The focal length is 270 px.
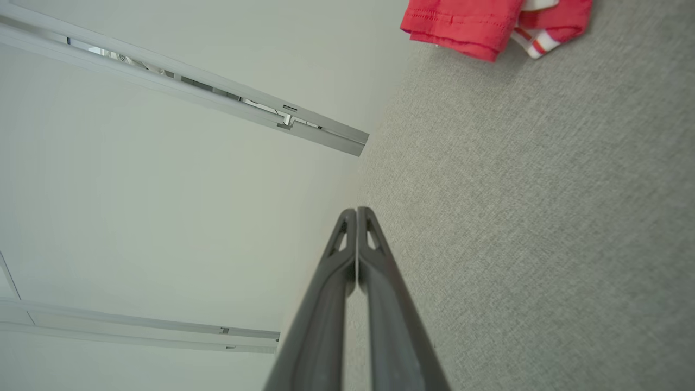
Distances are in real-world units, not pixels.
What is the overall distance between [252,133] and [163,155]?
0.833 feet

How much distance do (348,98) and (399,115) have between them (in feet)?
1.242

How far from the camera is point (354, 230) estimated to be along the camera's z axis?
9.2 cm

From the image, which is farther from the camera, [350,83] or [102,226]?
[102,226]

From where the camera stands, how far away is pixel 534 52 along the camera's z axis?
0.558ft

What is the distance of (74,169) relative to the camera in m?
0.710

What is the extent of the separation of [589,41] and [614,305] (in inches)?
5.48

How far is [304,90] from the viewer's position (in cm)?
66.9

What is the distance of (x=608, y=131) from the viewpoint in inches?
4.93

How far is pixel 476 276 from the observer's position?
172mm

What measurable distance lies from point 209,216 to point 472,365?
853mm

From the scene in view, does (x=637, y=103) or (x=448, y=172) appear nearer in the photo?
(x=637, y=103)

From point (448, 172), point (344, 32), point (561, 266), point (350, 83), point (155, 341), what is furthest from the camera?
point (155, 341)

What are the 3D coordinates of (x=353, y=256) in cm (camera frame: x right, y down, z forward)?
(0.2, 1.9, 8.1)

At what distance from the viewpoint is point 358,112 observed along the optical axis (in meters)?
0.712

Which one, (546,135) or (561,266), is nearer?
(561,266)

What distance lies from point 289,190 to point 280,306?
57.8 centimetres

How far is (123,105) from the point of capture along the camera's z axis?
0.641 m

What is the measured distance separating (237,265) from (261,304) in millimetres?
242

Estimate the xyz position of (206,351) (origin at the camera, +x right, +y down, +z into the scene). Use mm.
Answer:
(-567, 644, 1071)

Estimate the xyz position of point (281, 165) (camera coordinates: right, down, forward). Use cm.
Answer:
(-18.5, -8.1, 77.4)

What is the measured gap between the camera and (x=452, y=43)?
0.218 meters

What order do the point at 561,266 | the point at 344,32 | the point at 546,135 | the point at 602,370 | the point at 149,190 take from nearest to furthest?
the point at 602,370
the point at 561,266
the point at 546,135
the point at 344,32
the point at 149,190
